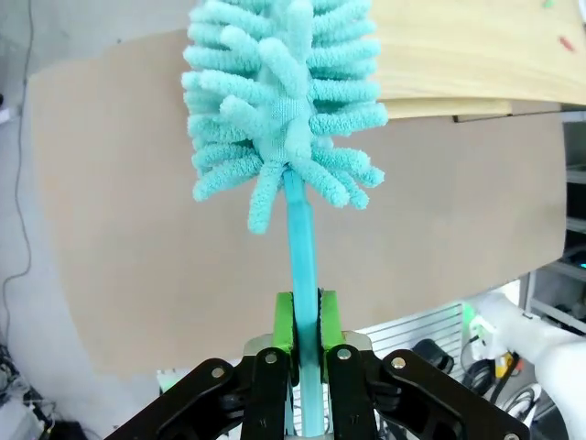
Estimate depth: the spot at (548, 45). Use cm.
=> 23.2 centimetres.
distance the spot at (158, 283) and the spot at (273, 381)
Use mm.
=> 516 millimetres.
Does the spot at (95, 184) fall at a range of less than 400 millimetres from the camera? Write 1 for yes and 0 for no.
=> 0
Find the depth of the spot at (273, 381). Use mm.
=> 93 millimetres.
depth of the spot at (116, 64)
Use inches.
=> 18.5 inches.
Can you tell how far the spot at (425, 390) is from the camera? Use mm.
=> 85 millimetres.
